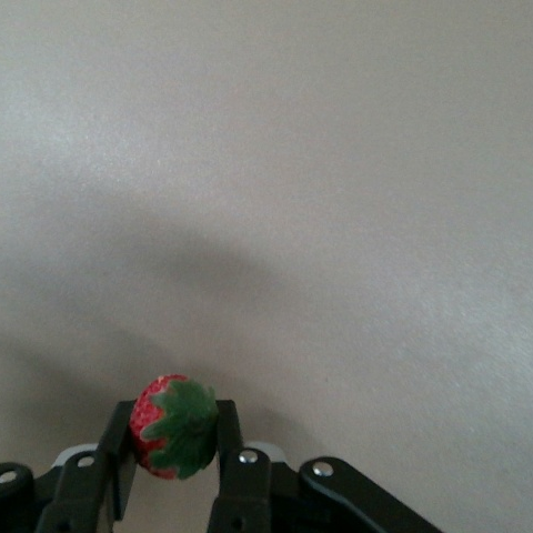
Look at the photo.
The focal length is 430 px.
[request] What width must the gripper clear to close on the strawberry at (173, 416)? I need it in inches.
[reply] 1.1 in
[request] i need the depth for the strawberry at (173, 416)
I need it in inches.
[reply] 5.4 in
